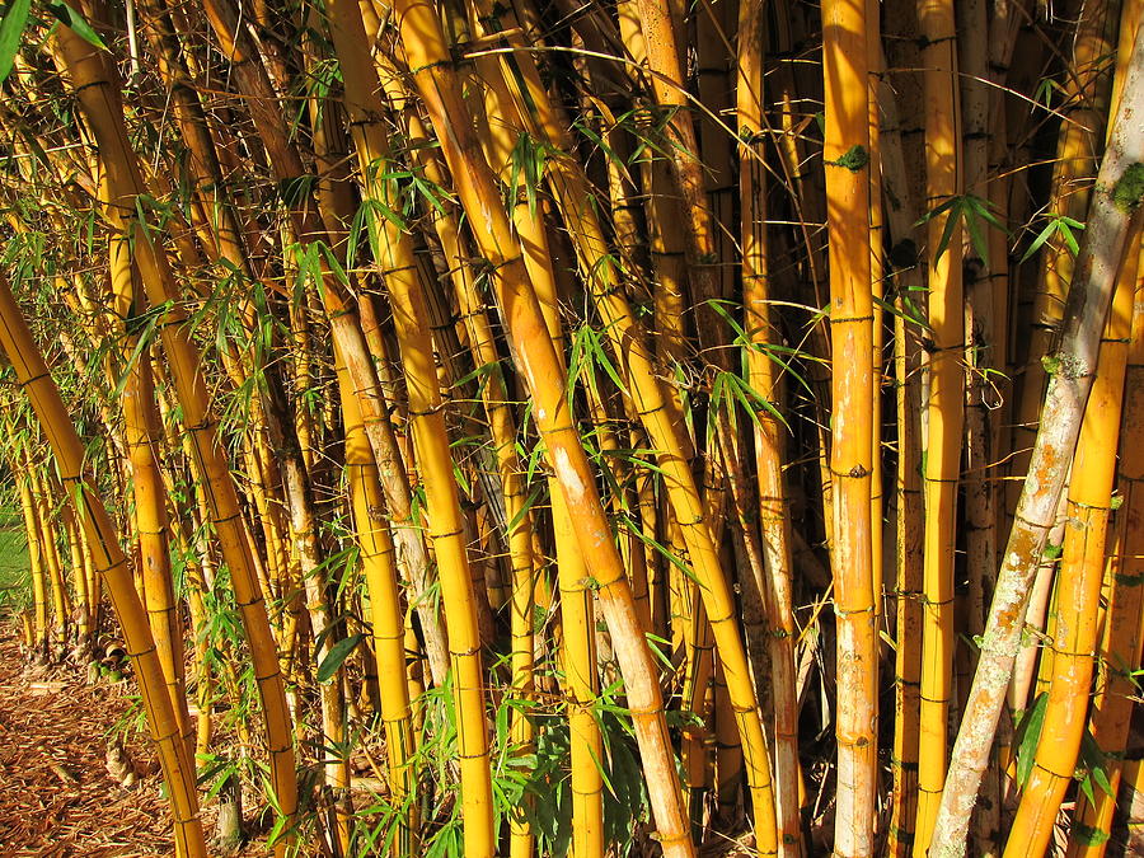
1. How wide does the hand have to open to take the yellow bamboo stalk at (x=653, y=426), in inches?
2.5in
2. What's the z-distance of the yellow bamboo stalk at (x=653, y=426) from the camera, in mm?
2043mm
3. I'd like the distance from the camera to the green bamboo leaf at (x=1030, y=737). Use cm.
212.8cm
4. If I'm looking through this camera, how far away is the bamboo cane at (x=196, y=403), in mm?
2153mm
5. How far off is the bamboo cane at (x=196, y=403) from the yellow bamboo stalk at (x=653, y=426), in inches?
34.6in
